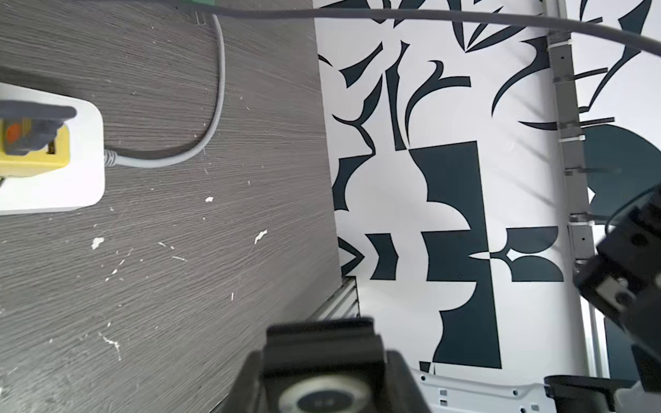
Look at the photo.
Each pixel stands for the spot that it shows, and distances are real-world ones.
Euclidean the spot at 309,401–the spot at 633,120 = 77 cm
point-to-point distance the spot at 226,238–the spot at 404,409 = 39 cm
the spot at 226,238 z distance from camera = 44 cm
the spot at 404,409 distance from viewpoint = 8 cm
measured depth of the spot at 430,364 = 82 cm
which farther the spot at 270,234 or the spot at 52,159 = The spot at 270,234
